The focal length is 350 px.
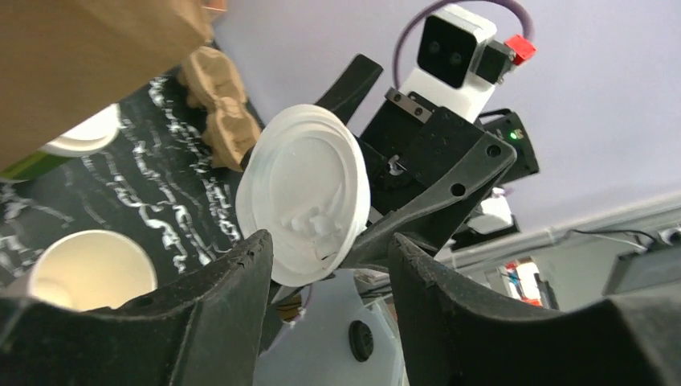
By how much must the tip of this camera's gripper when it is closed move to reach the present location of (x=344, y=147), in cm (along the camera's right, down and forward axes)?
(0.7, -4.1, 2.0)

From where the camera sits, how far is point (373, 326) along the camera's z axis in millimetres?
880

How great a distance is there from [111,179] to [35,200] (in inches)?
3.32

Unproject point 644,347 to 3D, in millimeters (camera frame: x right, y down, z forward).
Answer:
(28, 14, 31)

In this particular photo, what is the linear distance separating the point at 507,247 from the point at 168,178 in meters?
0.677

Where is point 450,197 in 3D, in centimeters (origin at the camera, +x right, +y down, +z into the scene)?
(6.6, 0.1, 19.7)

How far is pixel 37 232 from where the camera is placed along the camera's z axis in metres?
0.332

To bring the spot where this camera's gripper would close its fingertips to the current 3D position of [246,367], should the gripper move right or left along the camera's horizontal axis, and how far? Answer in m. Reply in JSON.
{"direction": "left", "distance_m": 0.025}

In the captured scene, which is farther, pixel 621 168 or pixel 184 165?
pixel 621 168

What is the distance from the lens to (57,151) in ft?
0.889

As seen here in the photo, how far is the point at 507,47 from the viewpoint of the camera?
22.2 centimetres

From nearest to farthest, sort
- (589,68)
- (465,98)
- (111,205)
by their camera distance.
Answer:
1. (465,98)
2. (111,205)
3. (589,68)

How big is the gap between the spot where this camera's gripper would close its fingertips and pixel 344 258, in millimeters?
22

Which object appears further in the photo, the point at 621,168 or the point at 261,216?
the point at 621,168

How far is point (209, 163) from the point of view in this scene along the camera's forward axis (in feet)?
1.889

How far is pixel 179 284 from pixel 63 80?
13.8 centimetres

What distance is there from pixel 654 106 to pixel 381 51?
48.8cm

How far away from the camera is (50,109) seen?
18.1 cm

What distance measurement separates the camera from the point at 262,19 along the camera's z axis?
72.3 cm

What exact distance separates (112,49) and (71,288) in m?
0.197

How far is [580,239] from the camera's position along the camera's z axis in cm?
69.6

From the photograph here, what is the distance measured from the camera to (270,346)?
546 mm

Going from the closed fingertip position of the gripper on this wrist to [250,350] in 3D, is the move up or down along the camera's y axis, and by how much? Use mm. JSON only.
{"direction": "down", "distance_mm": 33}

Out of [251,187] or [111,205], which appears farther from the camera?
[111,205]

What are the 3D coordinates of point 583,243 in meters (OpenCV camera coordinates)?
(0.507, 0.095, 0.698)

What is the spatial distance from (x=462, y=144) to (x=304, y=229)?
119mm

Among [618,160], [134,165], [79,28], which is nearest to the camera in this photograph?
[79,28]
